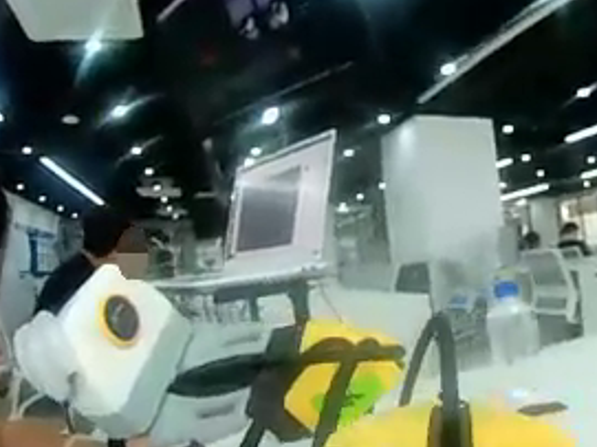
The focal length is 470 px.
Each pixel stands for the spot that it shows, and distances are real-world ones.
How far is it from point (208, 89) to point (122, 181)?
5312mm

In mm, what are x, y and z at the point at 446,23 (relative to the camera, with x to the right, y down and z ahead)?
(1139, -1656, 3437)

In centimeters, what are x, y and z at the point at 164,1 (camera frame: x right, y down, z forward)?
(-109.3, -151.8, 304.0)

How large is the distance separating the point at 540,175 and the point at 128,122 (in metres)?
4.756

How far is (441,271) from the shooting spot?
4.528 meters

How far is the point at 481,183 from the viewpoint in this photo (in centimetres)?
487.6

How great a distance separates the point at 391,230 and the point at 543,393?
4.826m

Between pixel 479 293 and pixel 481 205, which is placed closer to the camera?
pixel 479 293

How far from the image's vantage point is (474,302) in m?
4.145

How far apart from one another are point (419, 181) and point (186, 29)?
13.395ft

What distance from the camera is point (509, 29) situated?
3266mm

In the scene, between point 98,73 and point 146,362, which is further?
point 98,73

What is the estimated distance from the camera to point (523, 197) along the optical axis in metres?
4.858

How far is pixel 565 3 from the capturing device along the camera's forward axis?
269.1 centimetres

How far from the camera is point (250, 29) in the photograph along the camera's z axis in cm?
91.9

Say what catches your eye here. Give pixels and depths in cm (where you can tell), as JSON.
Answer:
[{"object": "bottle", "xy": [507, 307], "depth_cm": 51.3}, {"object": "cable", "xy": [441, 338]}, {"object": "monitor", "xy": [283, 201], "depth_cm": 93.2}]

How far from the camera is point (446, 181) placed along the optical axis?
190.83 inches

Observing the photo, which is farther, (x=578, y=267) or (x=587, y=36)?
(x=587, y=36)
